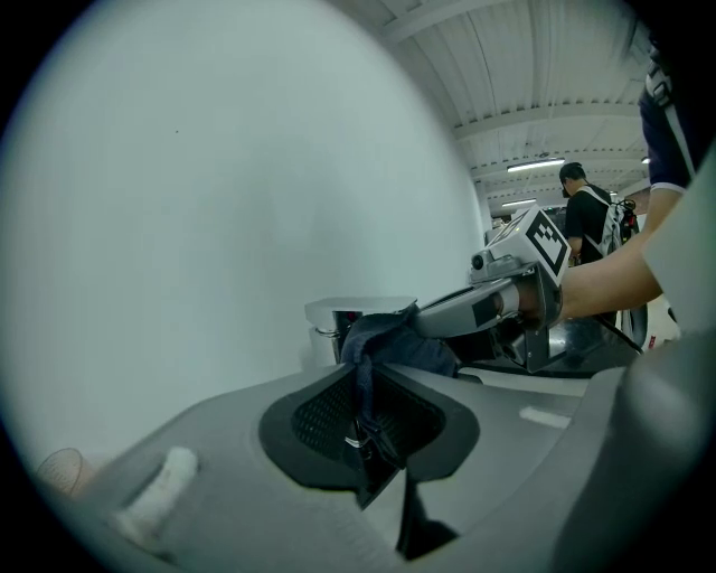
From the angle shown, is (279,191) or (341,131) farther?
(341,131)

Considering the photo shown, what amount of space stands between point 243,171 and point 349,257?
7.34 inches

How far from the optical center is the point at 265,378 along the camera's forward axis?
158 mm

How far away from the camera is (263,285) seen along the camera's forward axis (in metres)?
0.17

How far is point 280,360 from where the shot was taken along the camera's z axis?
174mm

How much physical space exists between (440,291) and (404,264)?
0.28m

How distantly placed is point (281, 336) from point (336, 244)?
0.486 feet

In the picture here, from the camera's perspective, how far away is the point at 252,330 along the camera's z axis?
155 millimetres

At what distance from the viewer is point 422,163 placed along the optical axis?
0.56 metres

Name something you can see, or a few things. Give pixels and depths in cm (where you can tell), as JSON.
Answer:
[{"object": "faucet", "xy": [335, 316], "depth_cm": 13.9}, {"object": "cloth", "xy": [385, 343]}]

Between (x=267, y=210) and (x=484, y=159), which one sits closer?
(x=267, y=210)

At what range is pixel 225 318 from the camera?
0.444 ft

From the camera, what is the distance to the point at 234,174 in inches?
5.46

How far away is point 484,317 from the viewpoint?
12.4 centimetres

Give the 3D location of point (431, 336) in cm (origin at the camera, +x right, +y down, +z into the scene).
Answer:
(6.4, 4.7, 14.2)

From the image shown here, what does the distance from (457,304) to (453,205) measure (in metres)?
1.05

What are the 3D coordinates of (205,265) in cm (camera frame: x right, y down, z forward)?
(-14.3, -1.7, 12.3)
